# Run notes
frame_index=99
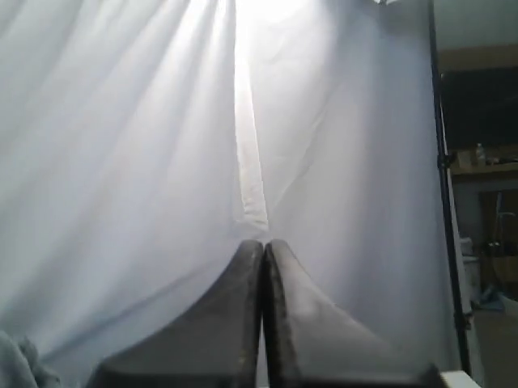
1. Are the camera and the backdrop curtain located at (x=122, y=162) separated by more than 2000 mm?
No
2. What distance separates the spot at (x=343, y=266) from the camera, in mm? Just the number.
1114
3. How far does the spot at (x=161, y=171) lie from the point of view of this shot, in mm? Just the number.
1110
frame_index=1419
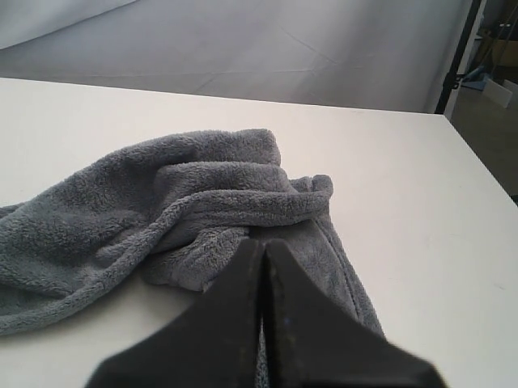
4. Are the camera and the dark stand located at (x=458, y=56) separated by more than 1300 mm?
No
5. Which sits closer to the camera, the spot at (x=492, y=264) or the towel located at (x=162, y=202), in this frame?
towel located at (x=162, y=202)
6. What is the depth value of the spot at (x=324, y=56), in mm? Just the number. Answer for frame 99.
1122
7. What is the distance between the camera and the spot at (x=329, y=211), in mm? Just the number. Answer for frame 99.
1117
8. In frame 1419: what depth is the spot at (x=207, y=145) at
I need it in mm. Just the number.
336
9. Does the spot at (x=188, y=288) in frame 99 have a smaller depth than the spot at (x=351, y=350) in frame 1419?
No
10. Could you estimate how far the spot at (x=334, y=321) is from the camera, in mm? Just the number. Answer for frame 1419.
72
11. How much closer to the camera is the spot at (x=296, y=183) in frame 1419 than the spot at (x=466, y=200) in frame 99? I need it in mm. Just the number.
3210
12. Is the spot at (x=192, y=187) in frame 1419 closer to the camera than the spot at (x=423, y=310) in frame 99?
Yes
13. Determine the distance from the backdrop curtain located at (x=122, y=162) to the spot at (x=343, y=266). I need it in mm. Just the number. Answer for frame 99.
681
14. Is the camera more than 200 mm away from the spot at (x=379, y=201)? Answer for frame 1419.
Yes
